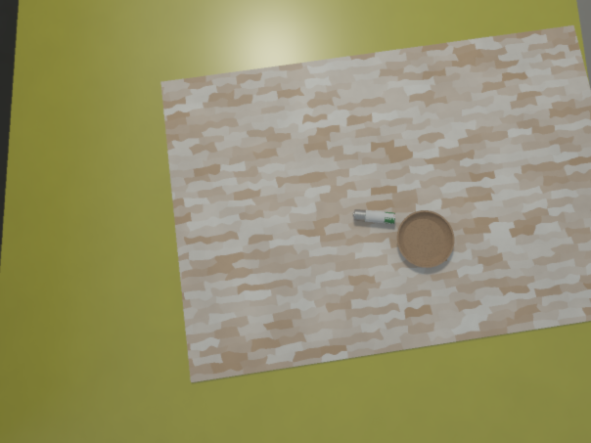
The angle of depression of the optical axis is 82°.
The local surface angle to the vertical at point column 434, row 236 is 90°.
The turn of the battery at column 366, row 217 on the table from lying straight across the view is 6°.
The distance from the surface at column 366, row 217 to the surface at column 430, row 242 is 3 inches.
